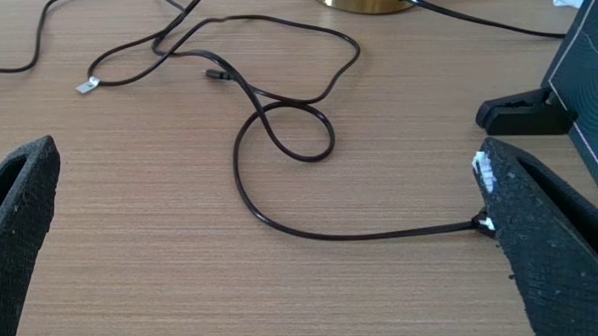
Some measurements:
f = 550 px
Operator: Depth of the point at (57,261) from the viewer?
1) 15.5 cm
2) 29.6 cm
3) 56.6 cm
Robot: 2
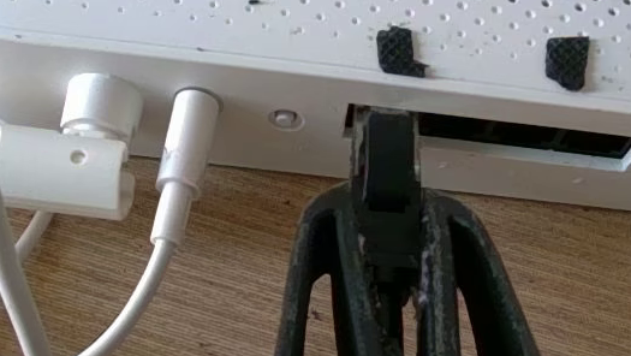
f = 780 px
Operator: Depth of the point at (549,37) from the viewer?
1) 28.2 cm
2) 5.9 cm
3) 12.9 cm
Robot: 3
